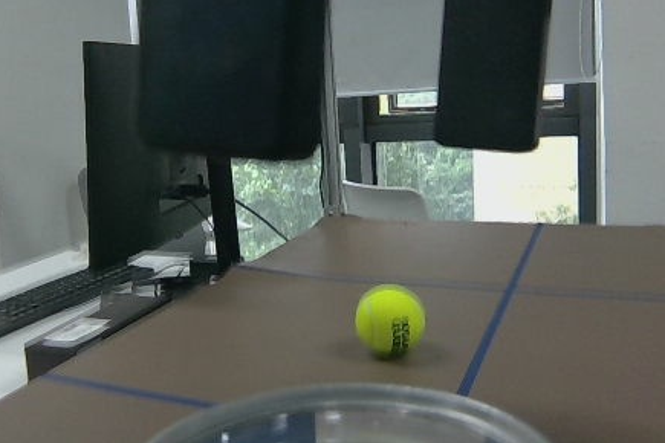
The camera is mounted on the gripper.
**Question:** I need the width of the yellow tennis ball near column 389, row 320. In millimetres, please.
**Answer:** Approximately 68 millimetres.

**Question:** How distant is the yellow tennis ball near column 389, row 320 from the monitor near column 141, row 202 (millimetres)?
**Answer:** Approximately 506 millimetres.

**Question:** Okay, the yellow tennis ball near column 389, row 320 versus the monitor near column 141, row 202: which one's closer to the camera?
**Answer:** The yellow tennis ball.

